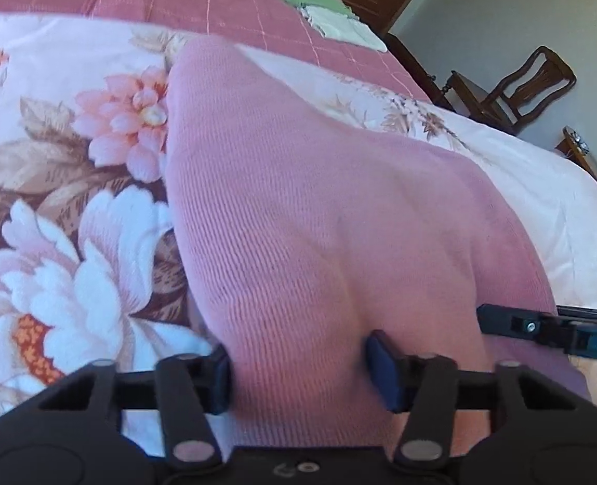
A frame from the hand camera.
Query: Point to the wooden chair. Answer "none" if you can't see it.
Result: (x=521, y=88)
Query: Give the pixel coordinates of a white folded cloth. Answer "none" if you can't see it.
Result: (x=324, y=14)
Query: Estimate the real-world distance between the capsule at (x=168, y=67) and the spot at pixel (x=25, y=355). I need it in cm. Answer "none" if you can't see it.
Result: none
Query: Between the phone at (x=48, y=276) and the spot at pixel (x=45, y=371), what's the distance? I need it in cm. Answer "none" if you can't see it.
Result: none
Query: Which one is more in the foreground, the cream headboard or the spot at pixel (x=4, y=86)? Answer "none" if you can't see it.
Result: none
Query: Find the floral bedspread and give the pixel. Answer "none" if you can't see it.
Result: (x=33, y=219)
